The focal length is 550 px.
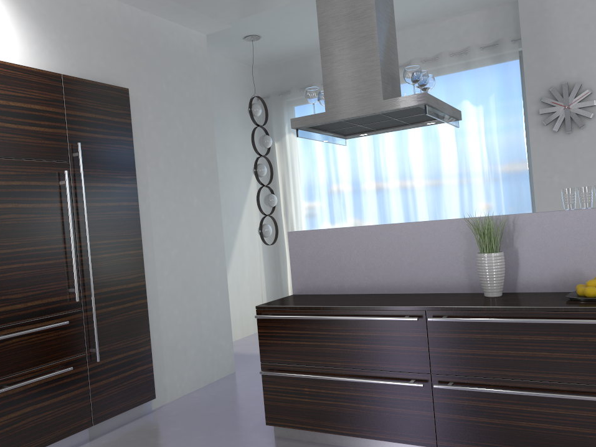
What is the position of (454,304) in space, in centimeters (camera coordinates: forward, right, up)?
(294, 83, -43)

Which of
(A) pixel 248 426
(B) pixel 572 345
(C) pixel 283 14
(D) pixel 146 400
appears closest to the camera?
(B) pixel 572 345

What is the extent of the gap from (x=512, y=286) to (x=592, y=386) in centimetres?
73

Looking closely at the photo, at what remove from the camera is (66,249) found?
365 centimetres

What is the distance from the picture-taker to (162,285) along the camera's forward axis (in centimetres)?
447

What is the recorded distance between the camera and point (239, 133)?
7.06m

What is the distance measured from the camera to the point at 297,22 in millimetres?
5945

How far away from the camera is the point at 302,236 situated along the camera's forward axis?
12.6 ft

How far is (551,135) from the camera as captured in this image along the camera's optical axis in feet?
18.6

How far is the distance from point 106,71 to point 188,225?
1417 mm

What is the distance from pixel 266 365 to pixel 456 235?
1421 mm

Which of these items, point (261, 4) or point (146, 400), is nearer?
point (146, 400)

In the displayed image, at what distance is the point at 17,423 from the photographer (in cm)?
326

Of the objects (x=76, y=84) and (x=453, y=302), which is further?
(x=76, y=84)

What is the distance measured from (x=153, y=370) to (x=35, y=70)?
7.71ft

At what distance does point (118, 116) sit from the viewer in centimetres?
412

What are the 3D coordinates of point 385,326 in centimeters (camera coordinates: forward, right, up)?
(307, 48, -57)

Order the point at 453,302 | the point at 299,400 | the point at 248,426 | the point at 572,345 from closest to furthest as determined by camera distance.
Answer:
the point at 572,345 < the point at 453,302 < the point at 299,400 < the point at 248,426

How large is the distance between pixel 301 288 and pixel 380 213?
3.01 meters

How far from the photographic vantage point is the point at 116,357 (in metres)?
3.94

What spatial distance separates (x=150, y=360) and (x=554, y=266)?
2.91 meters

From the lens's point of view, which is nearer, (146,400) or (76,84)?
(76,84)

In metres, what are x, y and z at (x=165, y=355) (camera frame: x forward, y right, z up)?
(4.44, -1.07, -1.07)
